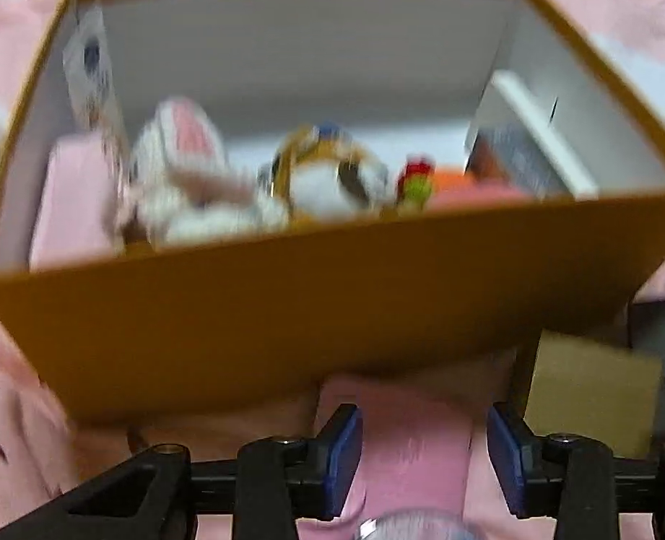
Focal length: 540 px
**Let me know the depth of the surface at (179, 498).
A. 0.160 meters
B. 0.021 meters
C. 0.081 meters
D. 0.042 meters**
C

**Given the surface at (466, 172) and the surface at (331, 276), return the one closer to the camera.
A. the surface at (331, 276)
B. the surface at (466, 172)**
A

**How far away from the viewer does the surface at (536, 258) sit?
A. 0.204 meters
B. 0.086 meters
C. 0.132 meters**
A

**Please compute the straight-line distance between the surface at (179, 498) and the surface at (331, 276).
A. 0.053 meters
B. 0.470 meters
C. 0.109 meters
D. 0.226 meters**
C

